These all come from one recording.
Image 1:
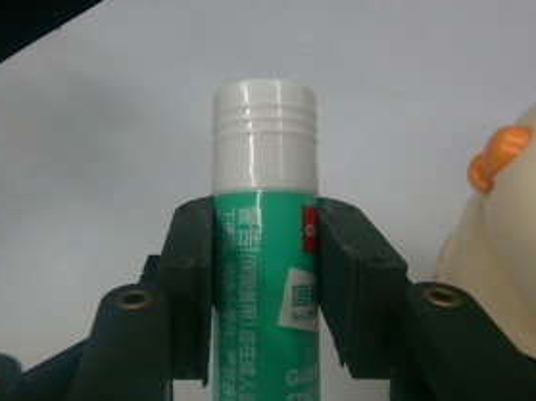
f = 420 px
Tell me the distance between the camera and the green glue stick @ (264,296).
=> Approx. 8.1 centimeters
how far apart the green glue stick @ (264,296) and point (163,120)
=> Approx. 21.7 centimeters
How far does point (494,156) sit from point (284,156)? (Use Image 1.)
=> Approx. 7.0 centimeters
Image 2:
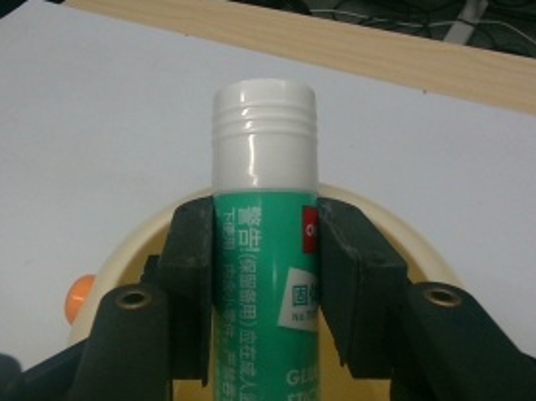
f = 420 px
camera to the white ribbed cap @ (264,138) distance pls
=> Approx. 8.0 centimeters
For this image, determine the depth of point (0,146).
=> Approx. 28.0 centimeters
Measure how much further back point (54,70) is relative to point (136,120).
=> Approx. 4.5 centimeters
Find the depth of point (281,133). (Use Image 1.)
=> Approx. 8.1 centimeters
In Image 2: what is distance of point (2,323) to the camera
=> Approx. 19.8 centimeters
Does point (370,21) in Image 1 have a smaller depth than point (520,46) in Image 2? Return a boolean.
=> True
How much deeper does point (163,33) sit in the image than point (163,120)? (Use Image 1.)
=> Approx. 5.7 centimeters
